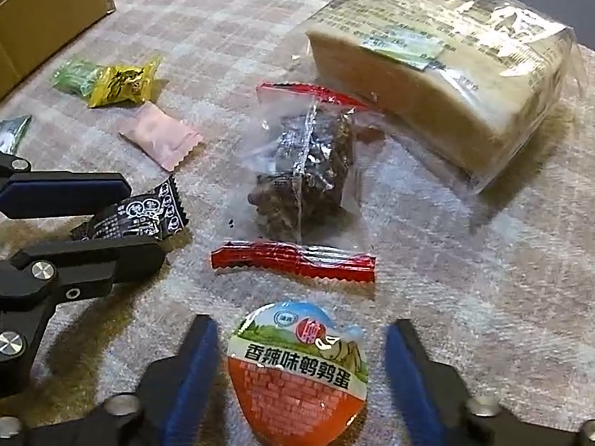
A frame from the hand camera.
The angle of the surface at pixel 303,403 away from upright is 89°.
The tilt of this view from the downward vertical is 33°.
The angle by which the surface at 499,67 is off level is 14°.
